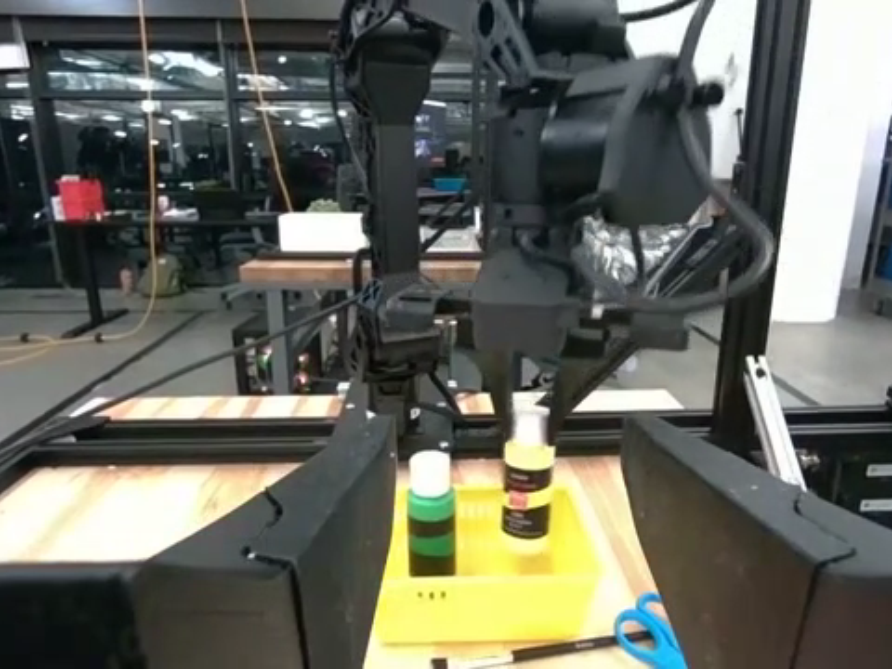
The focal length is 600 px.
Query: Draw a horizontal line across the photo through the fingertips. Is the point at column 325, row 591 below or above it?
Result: below
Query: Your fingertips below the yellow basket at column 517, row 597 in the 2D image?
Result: nope
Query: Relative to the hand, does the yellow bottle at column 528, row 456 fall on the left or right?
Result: right
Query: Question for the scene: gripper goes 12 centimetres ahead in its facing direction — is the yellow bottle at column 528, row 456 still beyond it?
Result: yep
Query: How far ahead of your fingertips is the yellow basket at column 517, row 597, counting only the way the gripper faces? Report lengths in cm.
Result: about 19 centimetres
